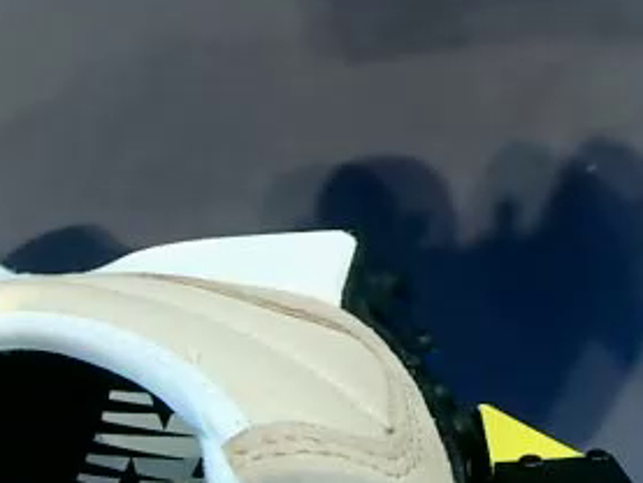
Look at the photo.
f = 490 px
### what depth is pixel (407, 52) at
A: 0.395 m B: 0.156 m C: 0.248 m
C: 0.248 m

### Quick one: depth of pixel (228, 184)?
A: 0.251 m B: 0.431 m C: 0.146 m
A: 0.251 m

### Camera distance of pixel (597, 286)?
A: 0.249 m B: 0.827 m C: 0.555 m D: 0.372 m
A: 0.249 m

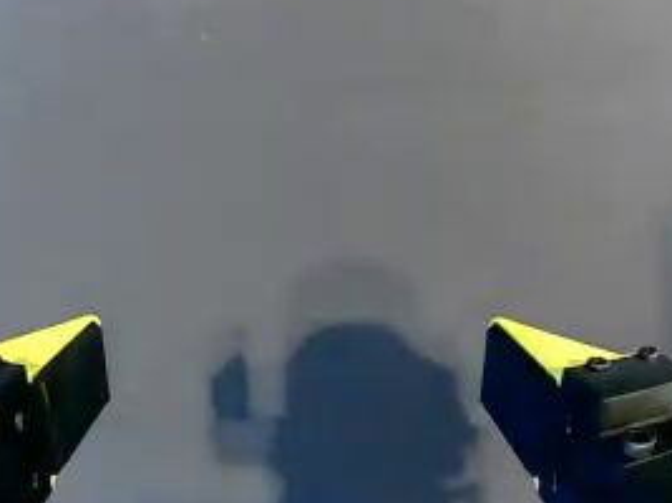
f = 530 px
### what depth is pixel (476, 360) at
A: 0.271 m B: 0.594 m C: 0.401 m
A: 0.271 m

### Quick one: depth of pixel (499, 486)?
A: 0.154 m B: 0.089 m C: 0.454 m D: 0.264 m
D: 0.264 m

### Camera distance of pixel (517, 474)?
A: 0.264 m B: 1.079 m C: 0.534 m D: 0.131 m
A: 0.264 m

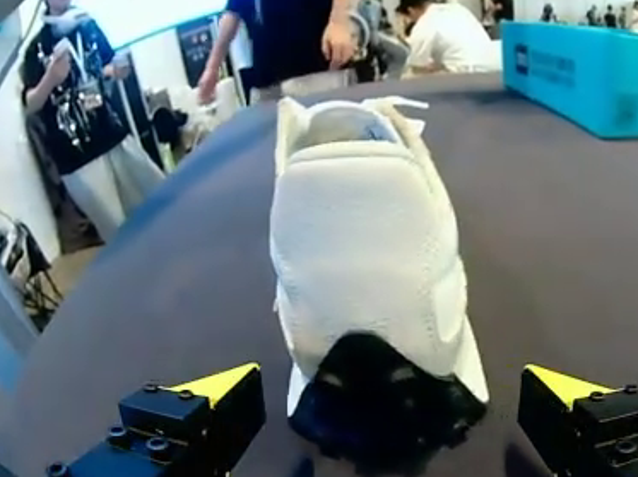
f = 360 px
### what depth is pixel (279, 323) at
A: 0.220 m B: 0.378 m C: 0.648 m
A: 0.220 m

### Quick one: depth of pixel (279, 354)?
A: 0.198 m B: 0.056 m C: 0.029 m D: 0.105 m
A: 0.198 m

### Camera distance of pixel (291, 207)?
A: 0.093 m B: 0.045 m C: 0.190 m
A: 0.093 m

